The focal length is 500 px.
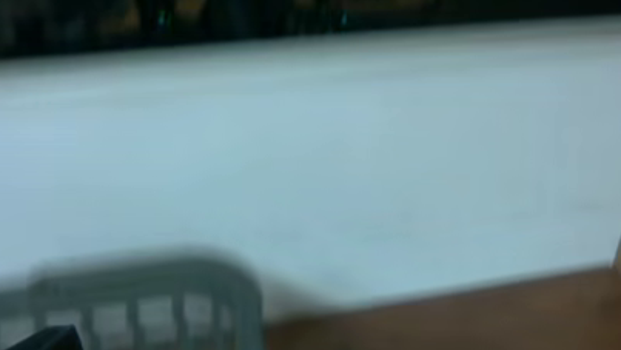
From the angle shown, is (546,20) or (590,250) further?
(590,250)

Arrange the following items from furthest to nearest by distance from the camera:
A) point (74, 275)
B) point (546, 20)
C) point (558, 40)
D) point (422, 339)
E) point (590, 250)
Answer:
point (590, 250), point (422, 339), point (546, 20), point (558, 40), point (74, 275)

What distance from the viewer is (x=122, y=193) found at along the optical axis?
61.6 cm

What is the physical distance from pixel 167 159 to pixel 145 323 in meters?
0.218

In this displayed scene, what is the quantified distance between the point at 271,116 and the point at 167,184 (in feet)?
0.495

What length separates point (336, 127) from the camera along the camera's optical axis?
1.971 ft

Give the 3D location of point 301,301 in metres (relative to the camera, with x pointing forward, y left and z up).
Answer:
(0.728, 0.011, -0.184)

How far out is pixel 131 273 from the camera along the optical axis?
16.67 inches

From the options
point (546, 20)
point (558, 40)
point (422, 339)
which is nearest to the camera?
point (558, 40)

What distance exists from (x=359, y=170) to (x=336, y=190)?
0.040 m

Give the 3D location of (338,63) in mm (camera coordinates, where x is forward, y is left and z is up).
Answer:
(566, -33, 125)

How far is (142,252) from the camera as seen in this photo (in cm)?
65.8

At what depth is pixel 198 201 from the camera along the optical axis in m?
0.630

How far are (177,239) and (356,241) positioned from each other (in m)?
0.233

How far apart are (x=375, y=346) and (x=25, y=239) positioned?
457mm

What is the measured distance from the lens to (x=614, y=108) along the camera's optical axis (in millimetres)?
625

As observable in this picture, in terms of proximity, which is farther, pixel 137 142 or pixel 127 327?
pixel 137 142

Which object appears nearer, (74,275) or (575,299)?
(74,275)

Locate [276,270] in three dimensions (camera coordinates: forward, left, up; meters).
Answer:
(0.696, 0.044, -0.132)

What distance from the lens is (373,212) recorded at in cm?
66.4

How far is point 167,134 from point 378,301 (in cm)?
38.7

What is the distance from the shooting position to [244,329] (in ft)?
1.170

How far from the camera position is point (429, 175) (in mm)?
644
